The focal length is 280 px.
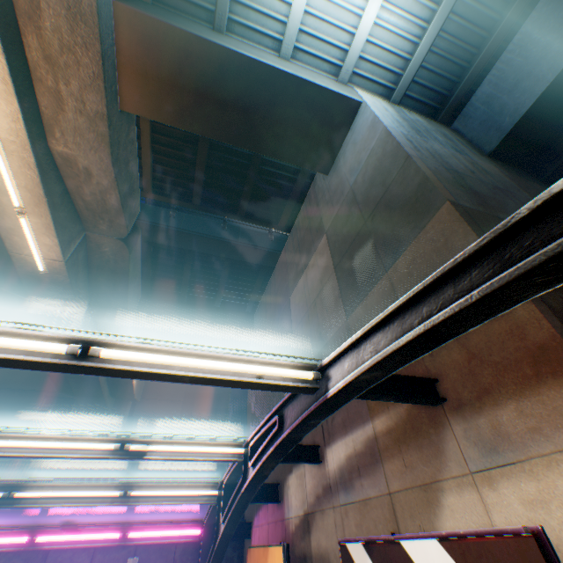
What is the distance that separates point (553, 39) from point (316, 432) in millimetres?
10675

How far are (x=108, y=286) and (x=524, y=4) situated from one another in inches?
606

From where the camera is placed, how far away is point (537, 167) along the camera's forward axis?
7777 millimetres

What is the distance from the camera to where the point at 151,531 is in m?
8.57

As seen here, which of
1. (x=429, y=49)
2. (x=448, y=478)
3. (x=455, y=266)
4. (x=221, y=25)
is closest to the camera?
(x=455, y=266)

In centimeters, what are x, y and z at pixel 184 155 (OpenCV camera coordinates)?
(-335, -434, 969)

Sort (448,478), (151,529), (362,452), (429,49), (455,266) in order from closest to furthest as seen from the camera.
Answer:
(455,266), (448,478), (362,452), (429,49), (151,529)

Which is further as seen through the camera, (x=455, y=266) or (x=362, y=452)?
(x=362, y=452)

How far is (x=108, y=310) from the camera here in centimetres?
1188

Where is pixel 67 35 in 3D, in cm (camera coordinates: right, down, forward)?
(-420, -482, 552)

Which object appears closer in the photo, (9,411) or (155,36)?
(155,36)

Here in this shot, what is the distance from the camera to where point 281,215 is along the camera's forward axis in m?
11.5

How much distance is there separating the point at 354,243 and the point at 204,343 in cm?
1185

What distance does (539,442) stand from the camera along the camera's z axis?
247cm

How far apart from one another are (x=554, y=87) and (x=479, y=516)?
353 inches

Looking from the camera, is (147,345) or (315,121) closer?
(147,345)

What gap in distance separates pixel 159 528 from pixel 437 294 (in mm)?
11283

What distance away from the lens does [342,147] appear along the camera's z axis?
8.06 metres

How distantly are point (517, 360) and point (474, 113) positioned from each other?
874 cm

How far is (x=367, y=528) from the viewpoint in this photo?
4.29 meters

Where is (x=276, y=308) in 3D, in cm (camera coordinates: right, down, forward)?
(-20, 110, 1158)

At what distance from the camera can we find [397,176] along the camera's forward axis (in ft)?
17.3

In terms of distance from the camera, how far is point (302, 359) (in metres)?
7.98
